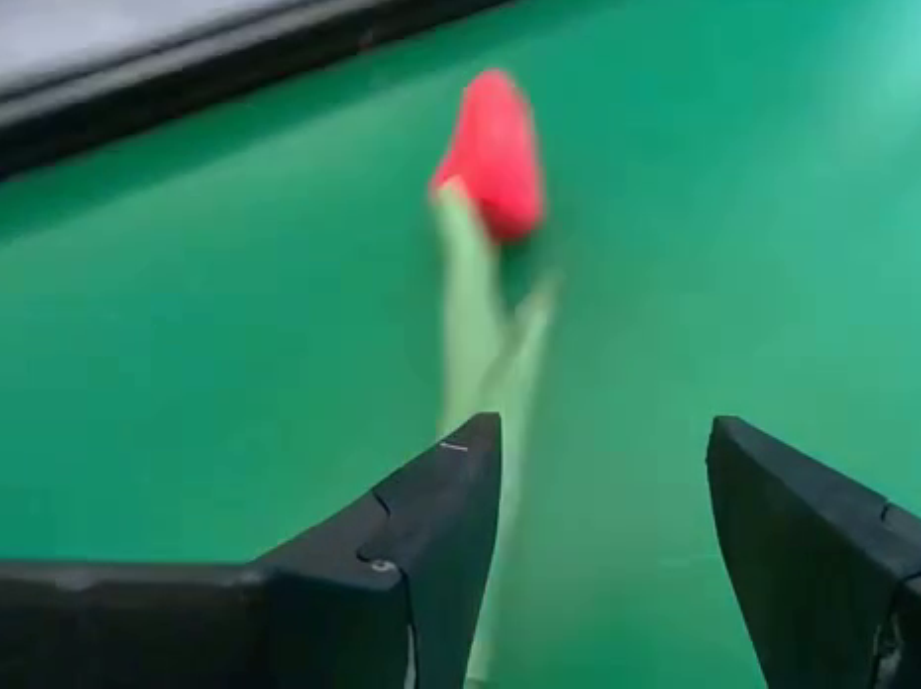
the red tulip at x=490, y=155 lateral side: Left.
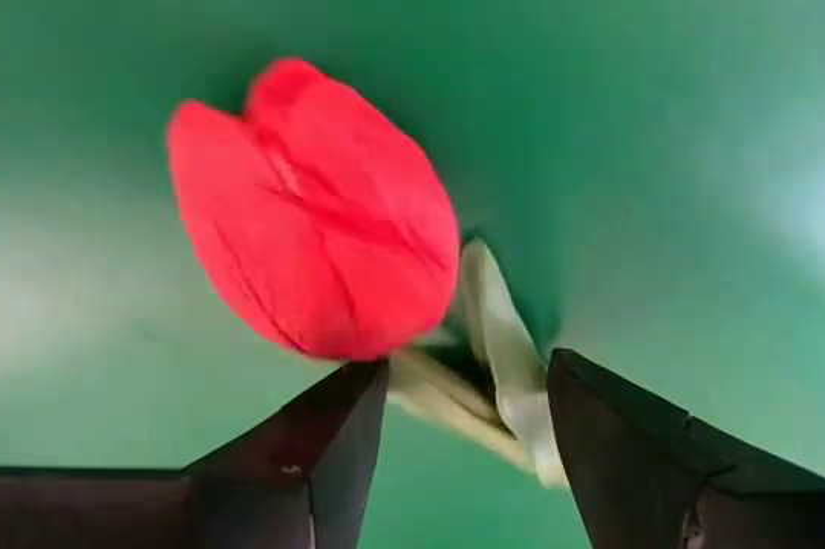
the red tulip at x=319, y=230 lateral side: Left.
